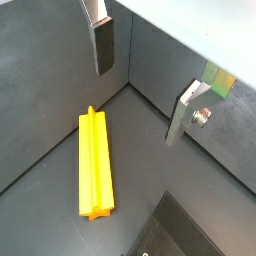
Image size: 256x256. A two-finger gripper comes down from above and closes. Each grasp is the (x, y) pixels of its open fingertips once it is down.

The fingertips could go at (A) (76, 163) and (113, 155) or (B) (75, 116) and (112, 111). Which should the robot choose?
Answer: A

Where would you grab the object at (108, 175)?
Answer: [[75, 163], [115, 155]]

